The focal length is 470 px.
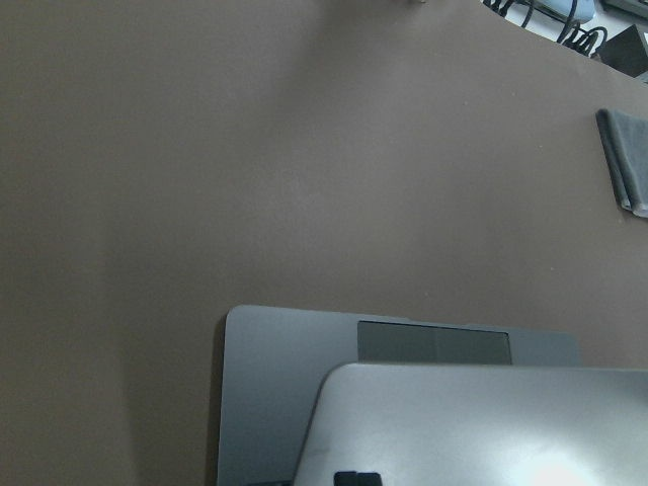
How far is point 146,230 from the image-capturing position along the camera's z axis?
241 mm

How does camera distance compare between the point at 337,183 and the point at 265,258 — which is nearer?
the point at 265,258

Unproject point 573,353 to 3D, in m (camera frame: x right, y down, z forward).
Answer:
(0.183, 0.079, 0.345)

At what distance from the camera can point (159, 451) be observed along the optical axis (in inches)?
8.41

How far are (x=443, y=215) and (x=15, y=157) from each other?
25.9cm

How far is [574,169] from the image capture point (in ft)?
1.389

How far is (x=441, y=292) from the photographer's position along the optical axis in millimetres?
314

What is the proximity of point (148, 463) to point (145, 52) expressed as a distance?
21.8cm

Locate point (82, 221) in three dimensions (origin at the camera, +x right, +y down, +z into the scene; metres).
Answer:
(-0.118, -0.012, 0.229)

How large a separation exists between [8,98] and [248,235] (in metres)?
0.135

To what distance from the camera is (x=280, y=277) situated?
26.6cm

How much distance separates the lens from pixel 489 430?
27.5 centimetres

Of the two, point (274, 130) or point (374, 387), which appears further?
point (274, 130)

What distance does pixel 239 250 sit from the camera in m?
0.260

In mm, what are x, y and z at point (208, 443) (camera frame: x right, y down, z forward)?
(-55, 94, 224)

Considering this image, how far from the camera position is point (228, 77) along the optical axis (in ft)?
0.951

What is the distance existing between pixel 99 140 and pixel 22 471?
0.156 metres

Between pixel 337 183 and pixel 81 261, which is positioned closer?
pixel 81 261

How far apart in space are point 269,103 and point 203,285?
125mm

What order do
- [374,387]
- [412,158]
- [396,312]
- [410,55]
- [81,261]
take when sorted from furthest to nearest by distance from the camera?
[410,55], [412,158], [396,312], [374,387], [81,261]

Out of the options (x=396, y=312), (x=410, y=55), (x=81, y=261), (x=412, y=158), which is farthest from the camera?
(x=410, y=55)

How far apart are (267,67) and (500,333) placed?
0.773 feet

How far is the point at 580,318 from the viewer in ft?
1.203
